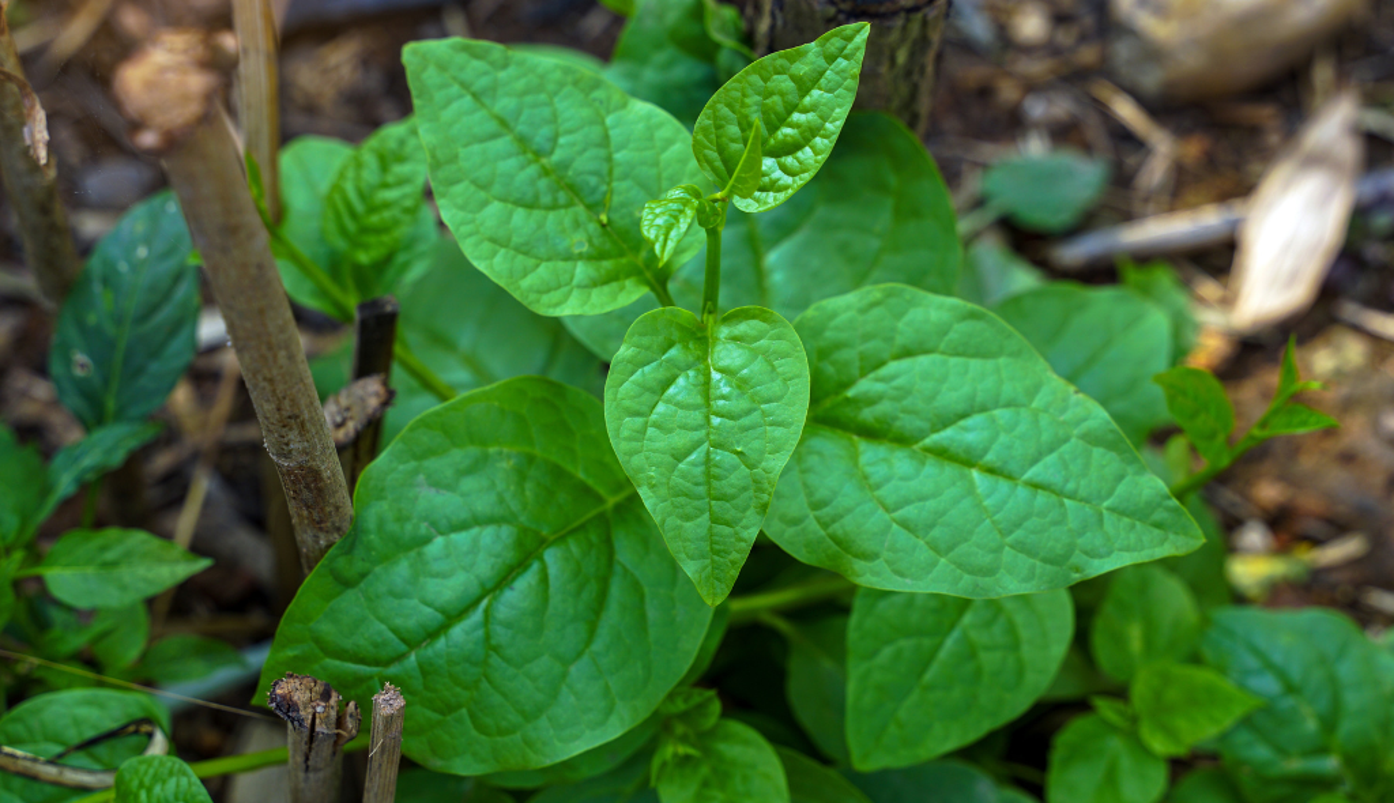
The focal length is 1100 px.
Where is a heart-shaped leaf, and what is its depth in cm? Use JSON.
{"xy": [501, 585], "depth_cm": 26.2}
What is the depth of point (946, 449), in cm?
26.3
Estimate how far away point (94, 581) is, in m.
0.296
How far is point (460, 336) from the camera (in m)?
0.385
